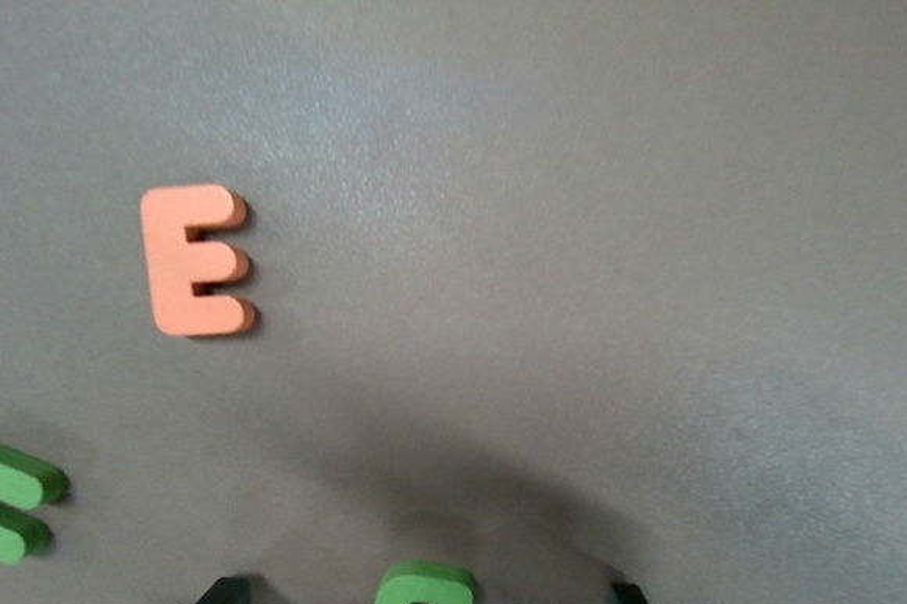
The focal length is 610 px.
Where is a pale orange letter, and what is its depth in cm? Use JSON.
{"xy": [186, 262], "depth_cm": 13.0}
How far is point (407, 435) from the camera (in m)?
0.143
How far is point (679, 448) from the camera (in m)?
0.142
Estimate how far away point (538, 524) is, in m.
0.145
